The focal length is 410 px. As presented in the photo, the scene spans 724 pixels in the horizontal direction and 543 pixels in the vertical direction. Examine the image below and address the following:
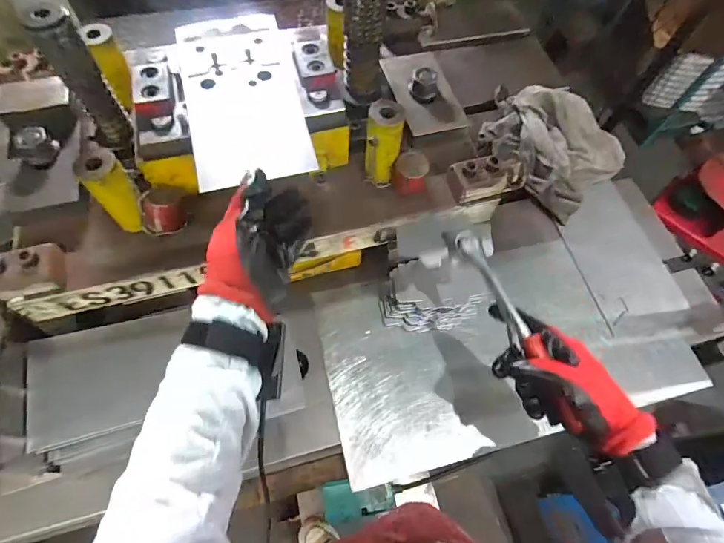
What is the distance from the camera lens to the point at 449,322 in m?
0.582

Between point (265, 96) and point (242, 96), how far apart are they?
0.088ft

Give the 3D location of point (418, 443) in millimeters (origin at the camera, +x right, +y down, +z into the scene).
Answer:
(70, 214, 515)

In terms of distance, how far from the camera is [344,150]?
515mm

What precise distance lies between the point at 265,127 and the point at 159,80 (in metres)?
0.128

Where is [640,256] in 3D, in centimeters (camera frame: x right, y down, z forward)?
(43.9, -2.4, 65.3)

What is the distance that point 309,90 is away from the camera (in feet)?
1.552

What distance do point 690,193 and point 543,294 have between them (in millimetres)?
640

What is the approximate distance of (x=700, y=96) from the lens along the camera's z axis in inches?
77.23

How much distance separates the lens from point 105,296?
467mm

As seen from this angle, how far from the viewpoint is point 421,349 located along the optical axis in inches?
22.15

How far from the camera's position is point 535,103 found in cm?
69.6

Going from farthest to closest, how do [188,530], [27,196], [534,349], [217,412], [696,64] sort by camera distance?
[696,64]
[27,196]
[534,349]
[217,412]
[188,530]

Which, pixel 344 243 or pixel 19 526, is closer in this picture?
pixel 344 243

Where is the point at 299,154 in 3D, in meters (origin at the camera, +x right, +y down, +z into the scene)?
(-0.066, -0.124, 0.439)

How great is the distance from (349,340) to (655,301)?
0.460 meters

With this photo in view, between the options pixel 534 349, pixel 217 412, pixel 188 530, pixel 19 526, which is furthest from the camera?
pixel 19 526

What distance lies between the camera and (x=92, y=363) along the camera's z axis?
47.8 centimetres

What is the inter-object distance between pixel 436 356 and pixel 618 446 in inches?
9.27

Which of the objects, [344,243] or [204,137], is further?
[344,243]

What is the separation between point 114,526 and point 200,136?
1.158ft

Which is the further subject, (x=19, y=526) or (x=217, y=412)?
(x=19, y=526)

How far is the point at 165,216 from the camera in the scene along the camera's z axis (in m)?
0.455
